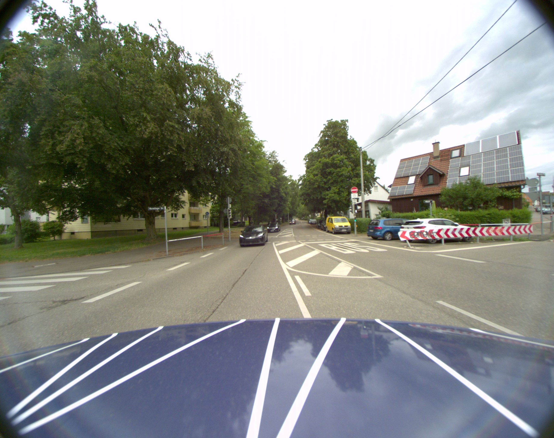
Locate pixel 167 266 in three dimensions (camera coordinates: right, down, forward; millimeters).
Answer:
(-5180, 2112, 9130)

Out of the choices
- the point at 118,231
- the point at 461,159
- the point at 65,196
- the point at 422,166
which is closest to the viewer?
the point at 65,196

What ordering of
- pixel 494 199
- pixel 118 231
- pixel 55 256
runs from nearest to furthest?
pixel 55 256
pixel 494 199
pixel 118 231

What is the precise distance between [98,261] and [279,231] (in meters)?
22.7

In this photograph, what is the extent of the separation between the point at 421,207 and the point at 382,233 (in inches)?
608

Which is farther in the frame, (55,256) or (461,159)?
(461,159)

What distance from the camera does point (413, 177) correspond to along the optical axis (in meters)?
23.4

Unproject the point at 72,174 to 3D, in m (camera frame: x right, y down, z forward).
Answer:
(-13.19, -2.98, 12.47)

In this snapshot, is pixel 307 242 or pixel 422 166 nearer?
pixel 307 242

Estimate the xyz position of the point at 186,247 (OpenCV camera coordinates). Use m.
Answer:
(-7.33, 2.12, 15.62)

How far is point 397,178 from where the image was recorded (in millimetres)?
24712

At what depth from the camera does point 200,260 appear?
33.2 ft

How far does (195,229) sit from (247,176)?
20.3m

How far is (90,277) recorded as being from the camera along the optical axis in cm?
778

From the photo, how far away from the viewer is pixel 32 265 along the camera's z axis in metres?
10.7

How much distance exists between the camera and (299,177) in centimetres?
3459

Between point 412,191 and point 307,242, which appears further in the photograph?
point 412,191

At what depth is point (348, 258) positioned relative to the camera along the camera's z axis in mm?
8631

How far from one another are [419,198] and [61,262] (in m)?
30.3

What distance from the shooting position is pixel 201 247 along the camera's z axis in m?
15.5

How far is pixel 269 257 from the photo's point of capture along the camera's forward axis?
31.5 ft

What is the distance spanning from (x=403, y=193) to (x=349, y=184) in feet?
27.3

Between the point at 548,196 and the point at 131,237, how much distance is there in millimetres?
42681
